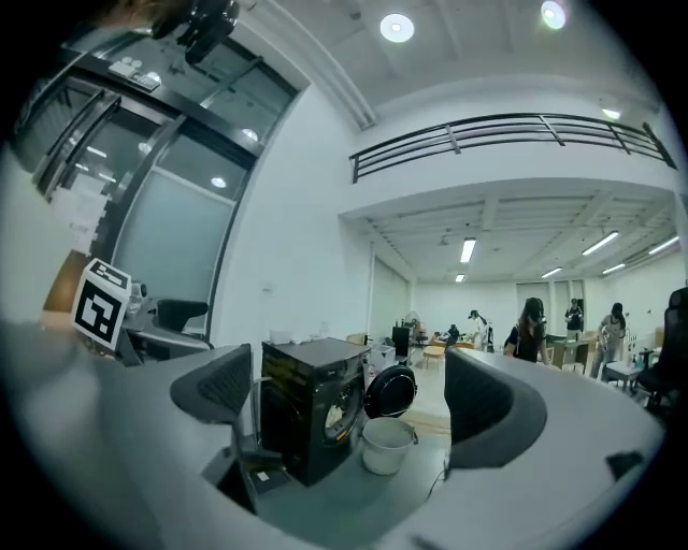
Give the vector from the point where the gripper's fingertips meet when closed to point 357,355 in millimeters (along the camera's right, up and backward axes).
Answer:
(87, -461, -821)

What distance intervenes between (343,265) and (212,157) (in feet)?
6.73

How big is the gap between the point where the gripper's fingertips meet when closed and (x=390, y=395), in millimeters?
1284

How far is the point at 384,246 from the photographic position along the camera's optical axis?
353.5cm

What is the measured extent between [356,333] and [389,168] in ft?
8.60

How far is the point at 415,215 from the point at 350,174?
1341mm

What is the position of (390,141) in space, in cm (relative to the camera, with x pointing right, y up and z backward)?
(74.1, 209.0, -212.0)

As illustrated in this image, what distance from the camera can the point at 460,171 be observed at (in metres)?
1.34

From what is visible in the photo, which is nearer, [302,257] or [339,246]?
[302,257]

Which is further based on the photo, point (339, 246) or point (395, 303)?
point (395, 303)

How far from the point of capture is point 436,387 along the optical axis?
2.45 metres

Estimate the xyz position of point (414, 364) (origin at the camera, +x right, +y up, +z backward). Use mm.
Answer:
(1926, -2567, -3886)

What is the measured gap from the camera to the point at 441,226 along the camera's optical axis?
257.3cm

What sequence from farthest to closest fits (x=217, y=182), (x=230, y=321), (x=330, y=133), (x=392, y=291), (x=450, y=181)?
(x=392, y=291) → (x=330, y=133) → (x=450, y=181) → (x=217, y=182) → (x=230, y=321)

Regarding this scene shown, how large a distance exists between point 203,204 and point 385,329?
13.836ft

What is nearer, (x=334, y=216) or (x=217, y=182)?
(x=217, y=182)

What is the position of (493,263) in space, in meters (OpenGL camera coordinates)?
(4.242, 0.225, -3.616)

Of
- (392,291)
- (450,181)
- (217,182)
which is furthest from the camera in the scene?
(392,291)

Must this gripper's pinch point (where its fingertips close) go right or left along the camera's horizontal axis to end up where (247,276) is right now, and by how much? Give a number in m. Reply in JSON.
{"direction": "left", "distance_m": 0.774}

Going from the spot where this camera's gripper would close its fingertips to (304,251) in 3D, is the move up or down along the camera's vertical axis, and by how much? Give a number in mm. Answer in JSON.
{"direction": "up", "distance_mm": 268}

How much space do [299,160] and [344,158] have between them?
120.0 cm

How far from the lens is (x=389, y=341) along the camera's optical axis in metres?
3.37

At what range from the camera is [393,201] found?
1.82 metres

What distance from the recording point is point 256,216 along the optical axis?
125.1cm

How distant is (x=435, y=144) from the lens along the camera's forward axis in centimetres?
166.6

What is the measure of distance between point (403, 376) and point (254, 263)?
4.896 feet

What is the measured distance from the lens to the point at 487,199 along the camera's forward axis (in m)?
1.57
